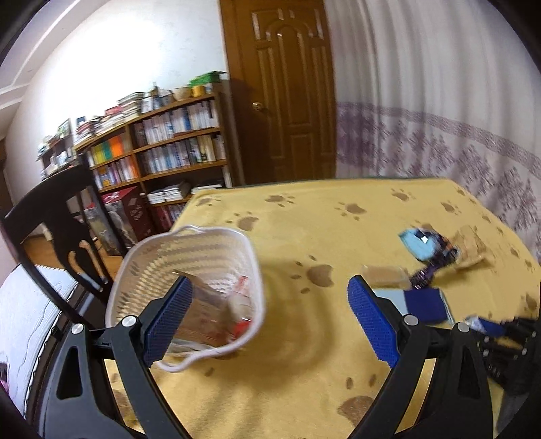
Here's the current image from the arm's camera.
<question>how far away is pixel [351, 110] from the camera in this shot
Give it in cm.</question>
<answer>115.2</answer>
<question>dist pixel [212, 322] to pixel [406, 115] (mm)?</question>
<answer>1095</answer>
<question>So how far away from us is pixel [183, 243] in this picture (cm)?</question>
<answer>26.3</answer>
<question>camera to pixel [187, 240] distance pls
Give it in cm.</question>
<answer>26.3</answer>
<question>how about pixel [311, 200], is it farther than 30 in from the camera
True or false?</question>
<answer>False</answer>
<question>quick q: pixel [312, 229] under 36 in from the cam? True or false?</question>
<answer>True</answer>
